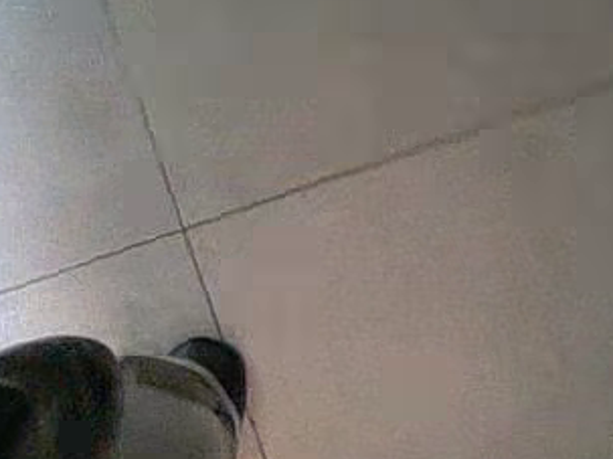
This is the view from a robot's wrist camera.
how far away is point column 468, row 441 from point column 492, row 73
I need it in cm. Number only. 28
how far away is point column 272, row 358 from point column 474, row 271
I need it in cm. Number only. 17
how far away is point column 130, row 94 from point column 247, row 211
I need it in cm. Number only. 12
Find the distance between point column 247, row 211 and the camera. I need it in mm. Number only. 612
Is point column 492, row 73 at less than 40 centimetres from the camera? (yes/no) No
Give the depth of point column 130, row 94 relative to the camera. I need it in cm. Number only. 62
